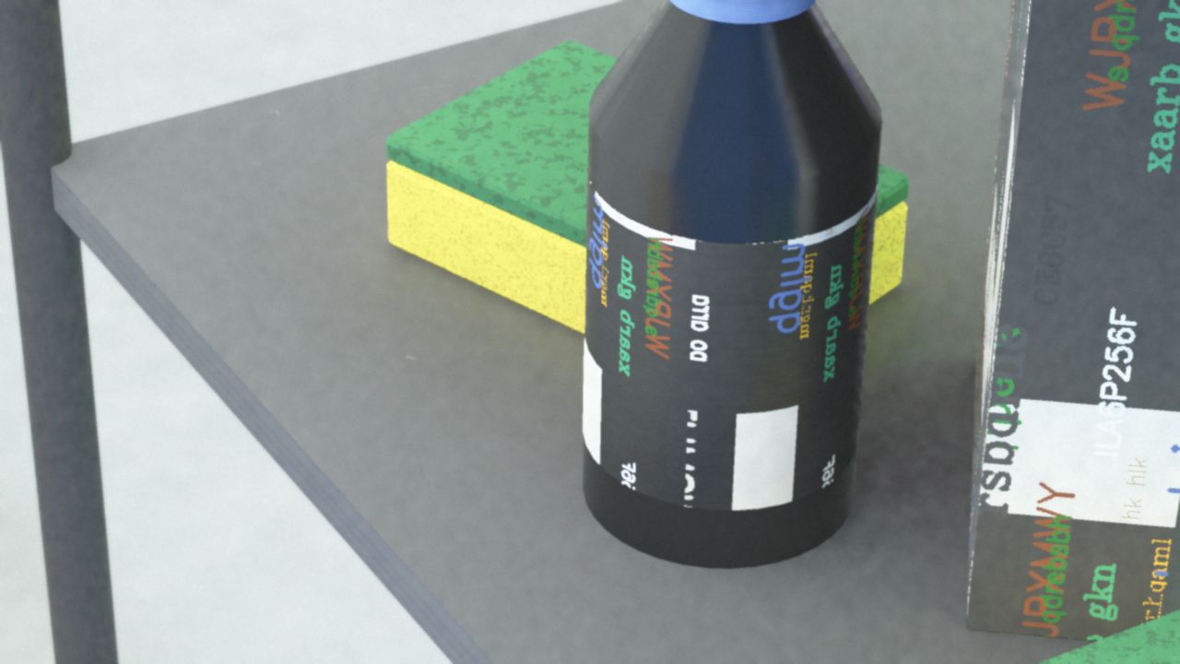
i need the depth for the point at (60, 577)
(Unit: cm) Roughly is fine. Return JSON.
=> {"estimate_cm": 82}
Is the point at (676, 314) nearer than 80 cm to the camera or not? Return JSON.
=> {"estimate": true}
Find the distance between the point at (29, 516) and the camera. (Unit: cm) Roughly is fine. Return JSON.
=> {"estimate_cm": 223}
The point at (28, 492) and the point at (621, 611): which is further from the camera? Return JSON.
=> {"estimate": "point at (28, 492)"}
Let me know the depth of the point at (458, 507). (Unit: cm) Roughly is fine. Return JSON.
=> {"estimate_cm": 64}
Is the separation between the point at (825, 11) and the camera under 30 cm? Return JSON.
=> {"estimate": false}
